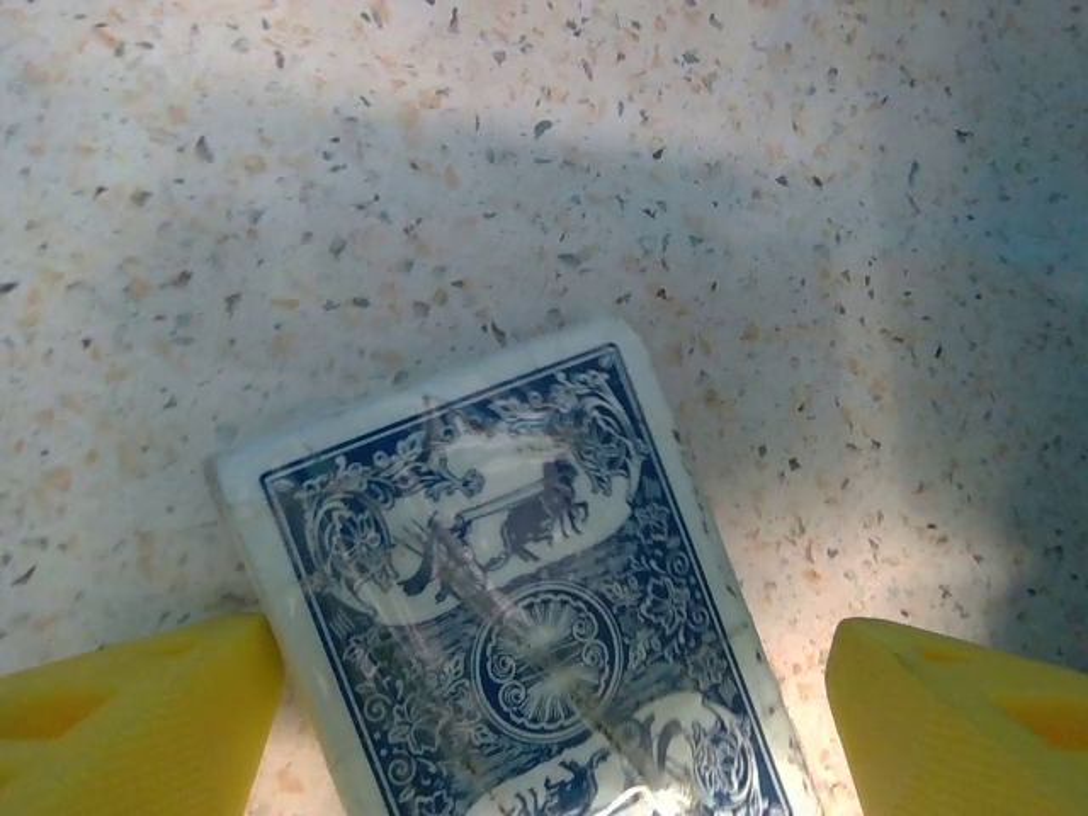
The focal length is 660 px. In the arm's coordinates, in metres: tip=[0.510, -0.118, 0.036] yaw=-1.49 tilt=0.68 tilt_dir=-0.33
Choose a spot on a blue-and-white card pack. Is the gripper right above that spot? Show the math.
Blue-and-white card pack: pixel (510, 595)
Going straight down, the gripper lands at: (550, 648)
Offset right in the picture ≈ -0.006 m
Offset up in the picture ≈ 0.008 m
Picture right, in the arm's axes = (cos(yaw), sin(yaw)) = (cos(-1.49), sin(-1.49)) = (0.081, -0.997)
Picture up, in the arm's axes = (-sin(yaw), cos(yaw)) = (0.997, 0.081)
Move = offset right × picture right + offset up × picture up = -0.006 × (0.081, -0.997) + 0.008 × (0.997, 0.081) = (0.007, 0.007) m
Goal = tip + move = (0.510, -0.118) + (0.007, 0.007) = (0.517, -0.111) m
Length of the move = √(0.007² + 0.007²) = 0.010 m
Lined up (within 0.02 m)? 0.010 < 0.02, so yes
